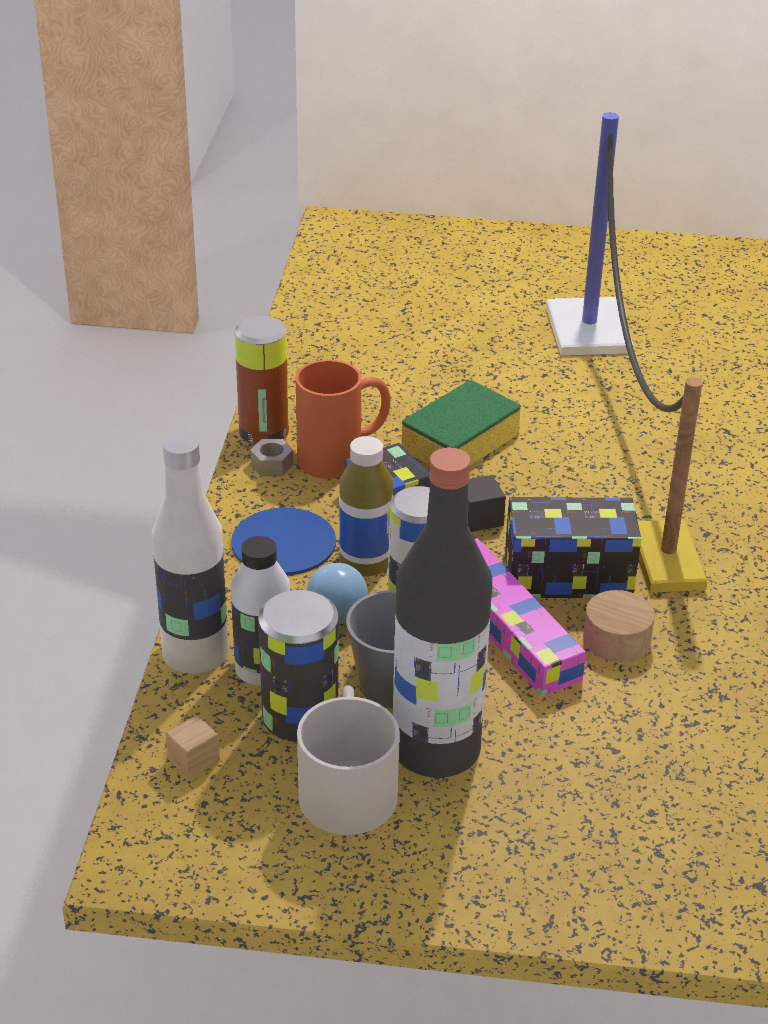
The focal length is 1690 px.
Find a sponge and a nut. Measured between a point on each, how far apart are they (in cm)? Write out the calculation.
Sponge: at (462, 423), depth ≈ 176.2 cm
Nut: at (271, 457), depth ≈ 174.1 cm
Offset across the image ≈ 20.1 cm
Depth offset = 176.2 - 174.1 = 2.1 cm
Total distance = √(offset across the image² + depth offset²) = √(20.1² + 2.1²) = 20.2 cm
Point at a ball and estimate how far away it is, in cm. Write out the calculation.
Position in the image: (339, 586)
Opposite edges: (320, 568), (353, 603)
Span in pixels = √((353 - 320)² + (603 - 568)²) = 48 px
Physical span ≈ 4.5 cm
Distance from the camera = focal length × physical span / span in pixels = 1690 × 4.5 / 48 = 158.4 cm
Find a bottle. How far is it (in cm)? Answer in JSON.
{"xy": [365, 508], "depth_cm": 157.3}
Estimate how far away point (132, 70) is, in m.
3.15
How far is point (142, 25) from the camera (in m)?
3.10
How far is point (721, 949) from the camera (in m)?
1.28
